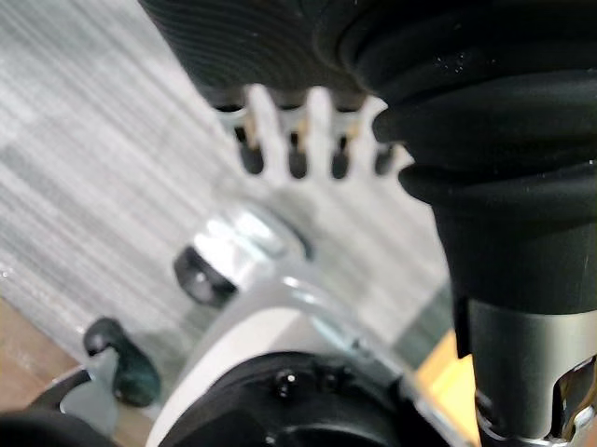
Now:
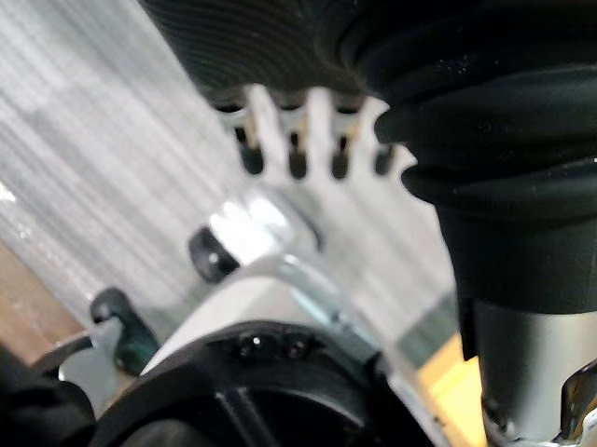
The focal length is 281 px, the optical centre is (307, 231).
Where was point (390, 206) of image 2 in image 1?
[376, 207]
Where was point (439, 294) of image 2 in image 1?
[434, 288]
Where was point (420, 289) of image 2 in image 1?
[414, 286]
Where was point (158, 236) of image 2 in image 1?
[144, 261]
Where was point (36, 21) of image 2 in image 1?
[0, 56]
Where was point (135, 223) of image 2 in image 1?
[120, 251]
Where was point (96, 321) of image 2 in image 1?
[91, 354]
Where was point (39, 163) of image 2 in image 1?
[15, 199]
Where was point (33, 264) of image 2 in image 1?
[18, 303]
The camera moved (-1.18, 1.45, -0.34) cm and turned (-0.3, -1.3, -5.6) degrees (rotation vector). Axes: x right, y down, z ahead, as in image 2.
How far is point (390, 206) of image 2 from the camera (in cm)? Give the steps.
In image 1: (376, 207)
Lens distortion: small
Corrected for the turn = (376, 207) rotated by (0.3, 1.3, 5.6) degrees = (385, 213)
Disparity in y = 213 - 206 = 7 px, too small to triangulate
Depth by eye ≈ 60.9 cm
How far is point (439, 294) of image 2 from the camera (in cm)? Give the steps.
In image 1: (434, 288)
Lens distortion: small
Corrected for the turn = (434, 288) rotated by (0.3, 1.3, 5.6) degrees = (435, 300)
Disparity in y = 300 - 294 = 6 px, too small to triangulate
Depth by eye ≈ 64.6 cm
